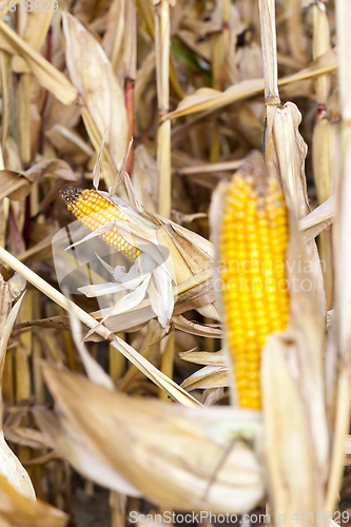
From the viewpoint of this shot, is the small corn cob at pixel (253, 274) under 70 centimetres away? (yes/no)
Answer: Yes.
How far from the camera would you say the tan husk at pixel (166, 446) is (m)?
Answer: About 0.383 metres from the camera.
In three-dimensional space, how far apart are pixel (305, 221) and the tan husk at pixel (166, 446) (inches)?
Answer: I get 10.6 inches.
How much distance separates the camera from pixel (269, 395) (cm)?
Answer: Approximately 38.0 centimetres.
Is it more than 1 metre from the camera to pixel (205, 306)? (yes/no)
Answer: No.
